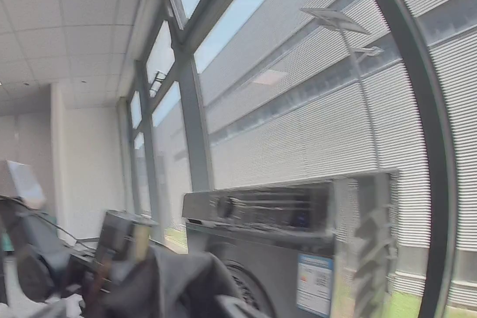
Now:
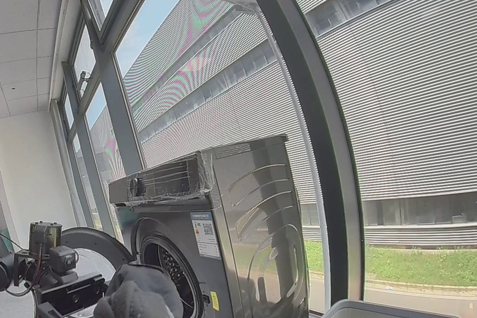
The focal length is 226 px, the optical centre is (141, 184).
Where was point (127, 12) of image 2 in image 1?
[212, 12]
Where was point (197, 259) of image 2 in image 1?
[289, 309]
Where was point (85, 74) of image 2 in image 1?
[160, 74]
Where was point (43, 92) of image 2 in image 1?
[112, 88]
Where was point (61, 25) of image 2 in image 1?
[138, 22]
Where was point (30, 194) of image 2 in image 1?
[85, 187]
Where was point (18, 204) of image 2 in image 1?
[72, 196]
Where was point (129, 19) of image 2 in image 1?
[214, 20]
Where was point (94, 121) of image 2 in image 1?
[158, 123]
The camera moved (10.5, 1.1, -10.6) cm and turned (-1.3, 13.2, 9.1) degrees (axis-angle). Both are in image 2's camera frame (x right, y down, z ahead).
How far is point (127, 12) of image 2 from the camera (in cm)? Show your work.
In image 1: (212, 12)
Lens distortion: too large to triangulate
Depth ≈ 150.0 cm
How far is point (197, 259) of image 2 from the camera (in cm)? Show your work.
In image 1: (289, 309)
Lens distortion: too large to triangulate
Depth ≈ 54.3 cm
